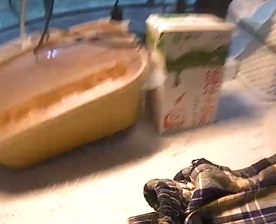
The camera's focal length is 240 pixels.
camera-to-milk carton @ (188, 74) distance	19.8 cm
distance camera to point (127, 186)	18.0 cm
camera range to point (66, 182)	18.4 cm
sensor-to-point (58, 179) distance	18.6 cm
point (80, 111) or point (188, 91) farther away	point (188, 91)
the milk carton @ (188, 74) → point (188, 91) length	1.8 cm
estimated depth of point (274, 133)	22.6 cm
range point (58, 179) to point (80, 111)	6.4 cm
